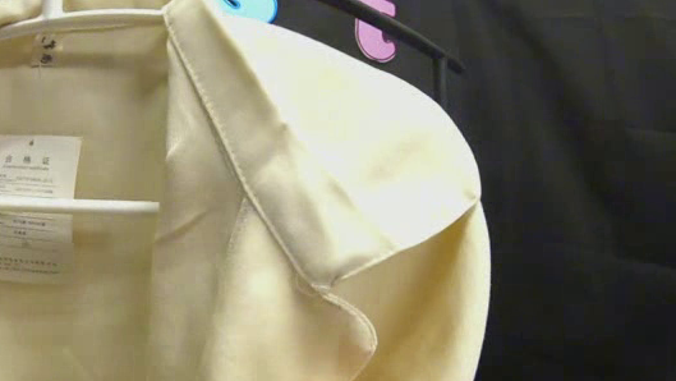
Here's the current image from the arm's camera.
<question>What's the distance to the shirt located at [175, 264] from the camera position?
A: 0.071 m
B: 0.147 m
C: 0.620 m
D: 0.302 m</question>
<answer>B</answer>
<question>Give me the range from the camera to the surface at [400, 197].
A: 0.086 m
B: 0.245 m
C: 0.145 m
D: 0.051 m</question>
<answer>C</answer>
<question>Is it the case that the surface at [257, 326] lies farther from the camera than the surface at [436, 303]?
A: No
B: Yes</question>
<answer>A</answer>
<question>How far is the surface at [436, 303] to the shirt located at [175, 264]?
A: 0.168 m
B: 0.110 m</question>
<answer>B</answer>
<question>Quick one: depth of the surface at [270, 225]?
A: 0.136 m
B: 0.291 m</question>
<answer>A</answer>
